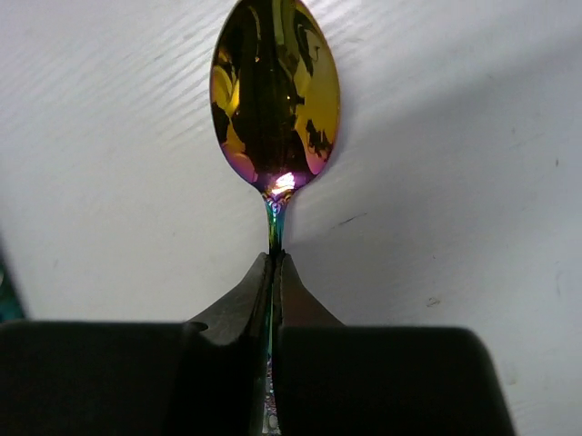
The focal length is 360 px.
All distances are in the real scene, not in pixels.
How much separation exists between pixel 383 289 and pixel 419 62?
0.090 meters

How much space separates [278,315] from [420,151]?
8.6cm

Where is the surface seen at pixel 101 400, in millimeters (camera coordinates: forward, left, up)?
(30, 16, -15)

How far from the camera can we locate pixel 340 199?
143mm

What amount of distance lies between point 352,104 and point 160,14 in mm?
77

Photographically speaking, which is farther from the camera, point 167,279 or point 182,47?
point 167,279

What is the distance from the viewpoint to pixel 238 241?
154 millimetres

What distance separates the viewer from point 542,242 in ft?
0.459

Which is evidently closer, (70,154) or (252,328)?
(252,328)

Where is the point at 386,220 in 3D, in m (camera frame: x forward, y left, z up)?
(0.144, -0.038, 0.001)

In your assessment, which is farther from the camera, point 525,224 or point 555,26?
point 525,224

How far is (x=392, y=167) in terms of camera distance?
0.449ft

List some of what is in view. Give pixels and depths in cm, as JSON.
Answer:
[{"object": "iridescent gold-bowled spoon", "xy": [275, 91], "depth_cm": 11.8}]

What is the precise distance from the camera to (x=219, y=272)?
16.0 cm

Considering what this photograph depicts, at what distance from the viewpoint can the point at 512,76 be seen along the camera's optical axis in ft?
0.401

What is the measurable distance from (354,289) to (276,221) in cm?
4.7

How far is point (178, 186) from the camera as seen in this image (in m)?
0.149

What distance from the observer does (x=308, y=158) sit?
12.7 cm
